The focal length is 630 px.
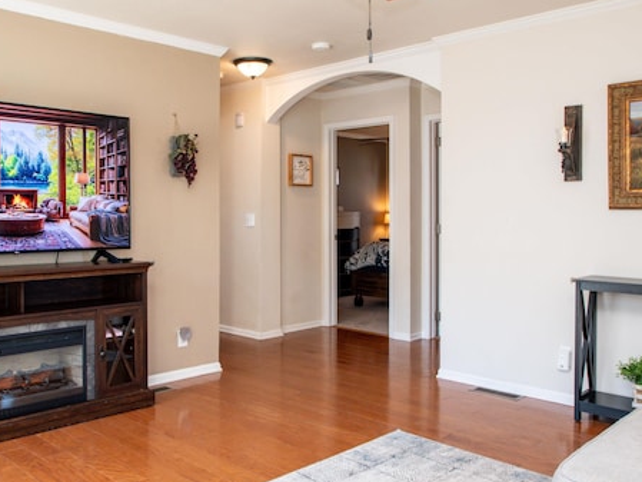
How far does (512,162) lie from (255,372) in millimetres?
2390

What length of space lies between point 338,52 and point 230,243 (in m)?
2.25

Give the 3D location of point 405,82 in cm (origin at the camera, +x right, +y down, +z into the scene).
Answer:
(79, -150, 603)

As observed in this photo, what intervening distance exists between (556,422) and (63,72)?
144 inches

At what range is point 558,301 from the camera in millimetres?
4112

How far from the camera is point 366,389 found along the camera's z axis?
4333 millimetres

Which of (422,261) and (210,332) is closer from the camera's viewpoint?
(210,332)

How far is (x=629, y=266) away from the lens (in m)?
3.84

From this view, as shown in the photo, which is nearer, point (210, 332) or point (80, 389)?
point (80, 389)

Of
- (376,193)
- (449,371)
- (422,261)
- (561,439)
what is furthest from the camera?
(376,193)

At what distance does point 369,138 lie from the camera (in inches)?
381

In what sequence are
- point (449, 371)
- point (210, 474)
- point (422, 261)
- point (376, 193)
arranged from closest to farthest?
point (210, 474) < point (449, 371) < point (422, 261) < point (376, 193)

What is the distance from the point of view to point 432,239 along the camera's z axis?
6.13 meters

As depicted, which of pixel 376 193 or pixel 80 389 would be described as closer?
pixel 80 389

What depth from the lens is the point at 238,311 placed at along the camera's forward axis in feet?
20.4

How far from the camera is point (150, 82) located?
14.2 feet

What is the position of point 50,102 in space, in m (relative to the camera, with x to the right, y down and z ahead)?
(-1.68, -0.86, 3.80)

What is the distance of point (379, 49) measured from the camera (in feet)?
15.9

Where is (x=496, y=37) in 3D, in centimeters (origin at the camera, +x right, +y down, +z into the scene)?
(118, -136, 433)

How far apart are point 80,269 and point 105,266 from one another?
17 centimetres

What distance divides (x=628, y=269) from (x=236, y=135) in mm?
3684

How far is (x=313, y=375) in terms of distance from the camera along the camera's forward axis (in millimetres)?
4711

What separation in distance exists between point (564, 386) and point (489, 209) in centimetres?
125
